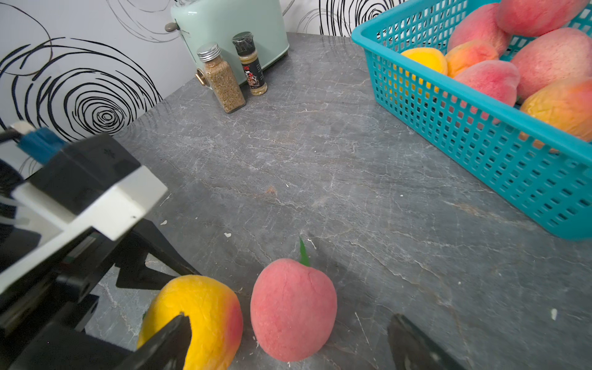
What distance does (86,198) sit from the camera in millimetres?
102

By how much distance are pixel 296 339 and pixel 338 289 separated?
79 mm

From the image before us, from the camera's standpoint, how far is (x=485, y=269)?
7.68 inches

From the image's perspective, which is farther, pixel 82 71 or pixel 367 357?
pixel 82 71

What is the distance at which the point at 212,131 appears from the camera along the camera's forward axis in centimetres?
43.3

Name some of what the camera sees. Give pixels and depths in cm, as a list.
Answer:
- turquoise basket (448, 87): 19.3 cm

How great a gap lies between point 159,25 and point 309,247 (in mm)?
686

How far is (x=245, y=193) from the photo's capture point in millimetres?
316

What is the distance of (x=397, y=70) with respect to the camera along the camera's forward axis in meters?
0.260

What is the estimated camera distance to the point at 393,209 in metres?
0.248

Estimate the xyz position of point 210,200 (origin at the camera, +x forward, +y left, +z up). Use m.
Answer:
(0.325, 0.124, -0.024)

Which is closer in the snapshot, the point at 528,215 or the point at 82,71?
the point at 528,215

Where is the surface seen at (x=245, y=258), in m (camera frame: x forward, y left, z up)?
(0.258, 0.055, -0.086)

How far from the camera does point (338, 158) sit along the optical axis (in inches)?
12.27

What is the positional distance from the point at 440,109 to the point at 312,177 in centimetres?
16.8

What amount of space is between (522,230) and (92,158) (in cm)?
34.9

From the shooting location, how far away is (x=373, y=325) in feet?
0.628
